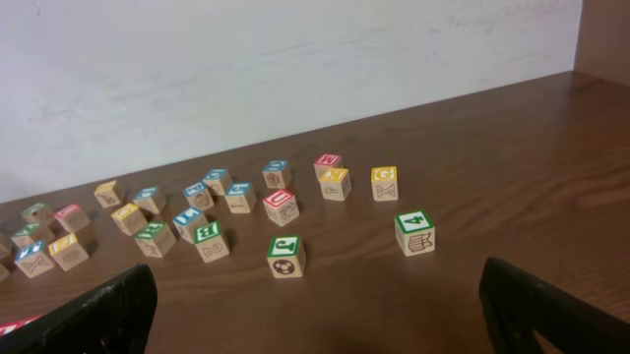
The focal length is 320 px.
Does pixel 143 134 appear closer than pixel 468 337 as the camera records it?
No

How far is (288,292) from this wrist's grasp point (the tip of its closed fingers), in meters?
0.227

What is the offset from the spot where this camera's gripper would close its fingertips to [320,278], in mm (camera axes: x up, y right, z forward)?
(-67, 9, 219)

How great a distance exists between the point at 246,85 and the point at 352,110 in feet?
0.672

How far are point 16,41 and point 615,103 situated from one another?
93.8 centimetres

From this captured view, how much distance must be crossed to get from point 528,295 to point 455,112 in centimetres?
55.7

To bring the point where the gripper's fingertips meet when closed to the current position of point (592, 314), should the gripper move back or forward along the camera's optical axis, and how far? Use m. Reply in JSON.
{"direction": "back", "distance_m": 0.034}

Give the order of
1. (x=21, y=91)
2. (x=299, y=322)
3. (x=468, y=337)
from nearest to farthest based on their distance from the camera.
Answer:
(x=468, y=337) < (x=299, y=322) < (x=21, y=91)

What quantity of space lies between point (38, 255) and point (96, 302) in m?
0.449

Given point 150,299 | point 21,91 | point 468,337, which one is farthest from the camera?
point 21,91

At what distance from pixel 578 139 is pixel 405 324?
368 mm

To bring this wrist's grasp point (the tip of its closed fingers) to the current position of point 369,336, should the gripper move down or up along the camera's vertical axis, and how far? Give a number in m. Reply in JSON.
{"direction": "down", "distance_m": 0.094}

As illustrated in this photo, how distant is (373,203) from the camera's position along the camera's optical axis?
397 millimetres

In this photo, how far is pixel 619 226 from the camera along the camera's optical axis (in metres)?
0.293

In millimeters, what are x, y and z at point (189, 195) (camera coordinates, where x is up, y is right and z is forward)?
(-28, -170, 442)

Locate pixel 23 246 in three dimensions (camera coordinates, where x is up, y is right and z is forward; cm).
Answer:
(-10.1, -40.9, 44.9)

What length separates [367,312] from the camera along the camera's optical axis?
10.71 inches

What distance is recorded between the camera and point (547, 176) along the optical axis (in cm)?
37.2

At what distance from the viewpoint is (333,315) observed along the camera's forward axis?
0.277 metres

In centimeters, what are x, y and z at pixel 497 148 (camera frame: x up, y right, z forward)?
(3.7, 26.0, 44.4)

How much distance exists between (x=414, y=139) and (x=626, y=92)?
0.342 metres

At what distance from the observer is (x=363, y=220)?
1.223ft

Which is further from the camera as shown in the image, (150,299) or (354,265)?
(354,265)

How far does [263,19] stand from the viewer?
0.524 metres

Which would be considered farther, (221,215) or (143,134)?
(143,134)

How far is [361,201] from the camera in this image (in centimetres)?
40.5

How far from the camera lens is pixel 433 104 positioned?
616 mm
